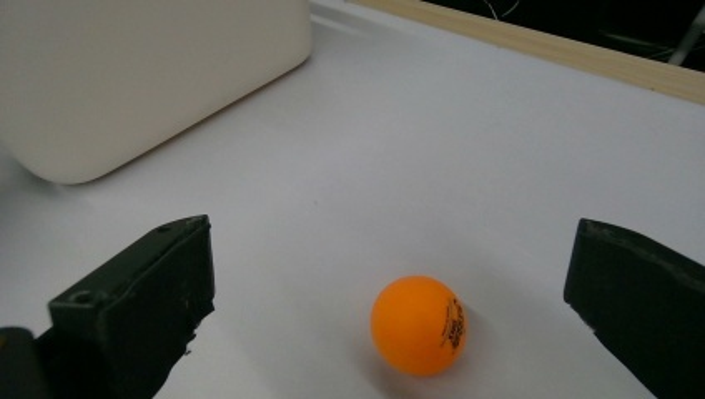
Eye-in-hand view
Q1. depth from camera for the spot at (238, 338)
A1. 0.176m

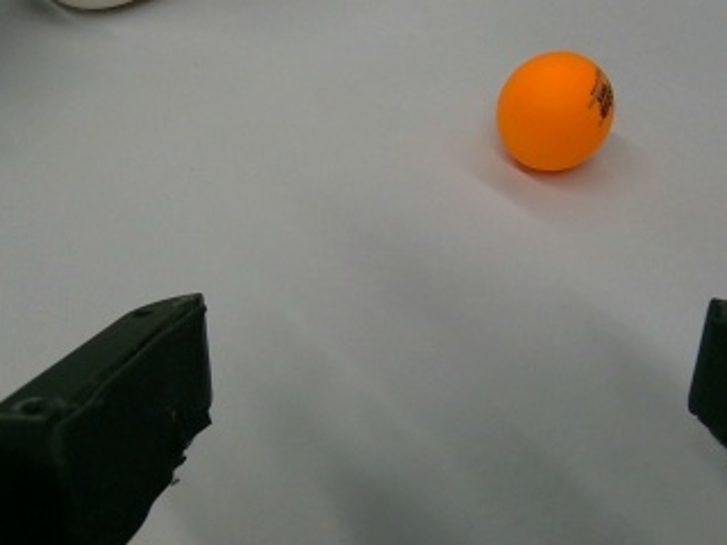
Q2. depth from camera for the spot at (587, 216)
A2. 0.165m

